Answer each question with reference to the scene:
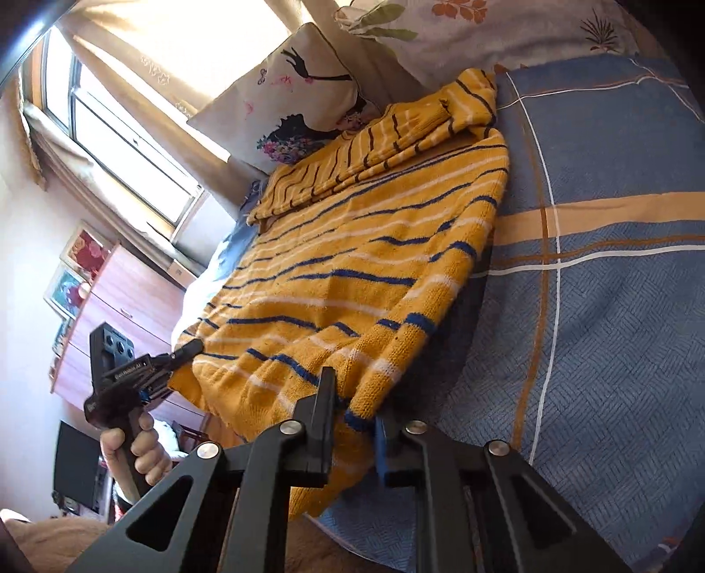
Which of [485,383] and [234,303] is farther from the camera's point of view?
[234,303]

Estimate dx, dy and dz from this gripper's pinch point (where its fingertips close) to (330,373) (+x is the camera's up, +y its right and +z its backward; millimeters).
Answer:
(6, -9, 16)

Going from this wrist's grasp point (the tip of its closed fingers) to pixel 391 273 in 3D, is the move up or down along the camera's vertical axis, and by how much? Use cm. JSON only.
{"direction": "up", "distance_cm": 5.4}

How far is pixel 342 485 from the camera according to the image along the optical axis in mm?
95

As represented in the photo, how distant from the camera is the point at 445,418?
106 millimetres

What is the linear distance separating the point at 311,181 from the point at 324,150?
0.141 metres

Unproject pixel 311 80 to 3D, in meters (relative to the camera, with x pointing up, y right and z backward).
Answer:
(0.372, -0.062, -0.336)

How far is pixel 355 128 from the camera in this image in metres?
0.449

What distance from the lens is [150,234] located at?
1.247 meters

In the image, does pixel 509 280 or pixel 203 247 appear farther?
pixel 203 247

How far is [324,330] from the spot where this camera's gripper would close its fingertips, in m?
0.043

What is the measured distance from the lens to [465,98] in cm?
21.0

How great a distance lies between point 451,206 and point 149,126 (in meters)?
0.834

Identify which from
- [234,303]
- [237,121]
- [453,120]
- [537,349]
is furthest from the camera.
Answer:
[237,121]

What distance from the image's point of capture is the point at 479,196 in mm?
138

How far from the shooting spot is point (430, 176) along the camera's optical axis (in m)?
0.201

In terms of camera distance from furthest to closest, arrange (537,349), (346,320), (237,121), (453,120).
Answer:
(237,121) > (453,120) > (346,320) > (537,349)

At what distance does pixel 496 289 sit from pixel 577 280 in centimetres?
4.4

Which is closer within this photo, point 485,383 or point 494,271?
point 485,383

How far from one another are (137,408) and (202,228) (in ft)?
3.839

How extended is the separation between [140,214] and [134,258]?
0.346 m

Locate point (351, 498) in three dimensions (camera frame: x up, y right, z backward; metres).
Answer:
(-0.098, 0.002, -0.109)

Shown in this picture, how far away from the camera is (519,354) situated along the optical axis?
0.324 feet

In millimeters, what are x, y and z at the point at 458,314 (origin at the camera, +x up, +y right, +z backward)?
(-6, 56, -131)

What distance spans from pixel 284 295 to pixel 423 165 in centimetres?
17.0

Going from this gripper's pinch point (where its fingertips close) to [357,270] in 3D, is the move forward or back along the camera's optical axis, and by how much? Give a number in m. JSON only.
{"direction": "forward", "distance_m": 0.046}

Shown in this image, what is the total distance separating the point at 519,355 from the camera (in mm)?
99
